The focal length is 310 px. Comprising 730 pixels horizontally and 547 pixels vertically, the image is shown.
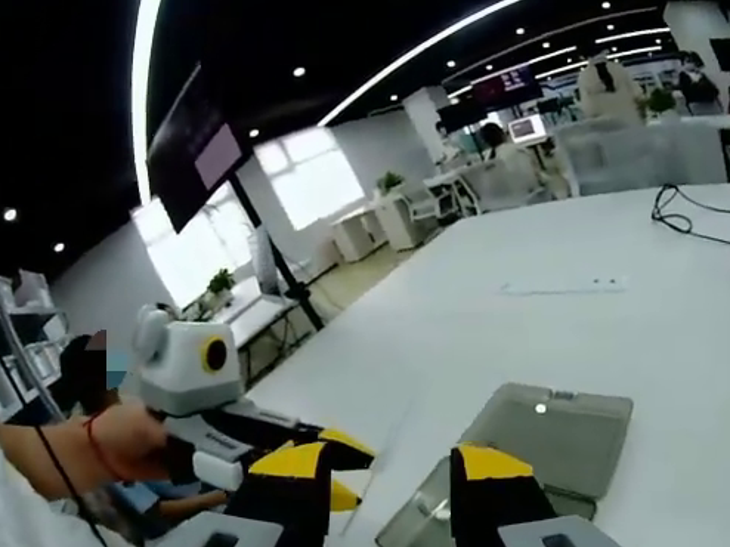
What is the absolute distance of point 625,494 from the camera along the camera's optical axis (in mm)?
144

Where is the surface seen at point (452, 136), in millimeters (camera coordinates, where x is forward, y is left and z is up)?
(3791, -1128, 1859)

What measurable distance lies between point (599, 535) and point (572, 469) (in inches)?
8.91

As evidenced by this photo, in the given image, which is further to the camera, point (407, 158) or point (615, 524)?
point (407, 158)

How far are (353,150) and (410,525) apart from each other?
6387mm

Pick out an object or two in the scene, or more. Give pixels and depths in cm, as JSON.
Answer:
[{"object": "box", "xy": [569, 435], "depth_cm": 22.3}]

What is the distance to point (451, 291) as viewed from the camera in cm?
70.7

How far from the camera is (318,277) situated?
549.9 centimetres

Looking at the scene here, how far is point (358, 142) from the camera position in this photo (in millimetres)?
6053

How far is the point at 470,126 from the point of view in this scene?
3.459m

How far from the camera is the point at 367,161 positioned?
610.2 cm

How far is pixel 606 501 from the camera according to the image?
0.151m

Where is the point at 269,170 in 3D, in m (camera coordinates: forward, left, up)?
(5.164, 1.695, 1.837)

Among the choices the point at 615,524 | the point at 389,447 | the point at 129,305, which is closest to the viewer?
the point at 615,524

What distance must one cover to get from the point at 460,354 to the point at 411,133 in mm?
7133

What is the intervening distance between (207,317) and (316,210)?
332.2cm

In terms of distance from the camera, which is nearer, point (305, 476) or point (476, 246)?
point (305, 476)

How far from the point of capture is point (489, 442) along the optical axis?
26.6cm
